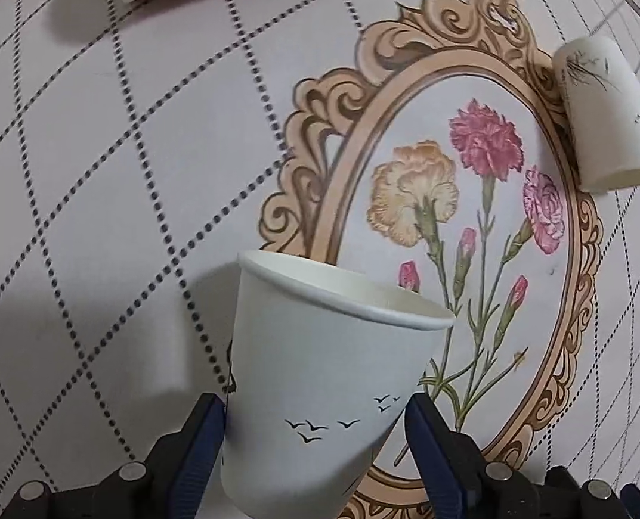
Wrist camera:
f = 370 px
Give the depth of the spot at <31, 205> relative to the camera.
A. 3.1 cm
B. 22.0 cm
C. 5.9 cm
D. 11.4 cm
D. 11.4 cm
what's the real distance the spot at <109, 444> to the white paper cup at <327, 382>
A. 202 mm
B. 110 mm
B. 110 mm
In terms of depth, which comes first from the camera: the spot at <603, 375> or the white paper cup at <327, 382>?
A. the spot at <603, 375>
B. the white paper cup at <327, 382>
B. the white paper cup at <327, 382>
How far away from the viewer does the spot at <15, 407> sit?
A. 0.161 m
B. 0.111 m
B. 0.111 m
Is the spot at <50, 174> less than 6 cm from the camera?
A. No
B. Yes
A. No
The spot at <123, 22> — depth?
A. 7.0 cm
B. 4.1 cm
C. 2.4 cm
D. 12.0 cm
D. 12.0 cm
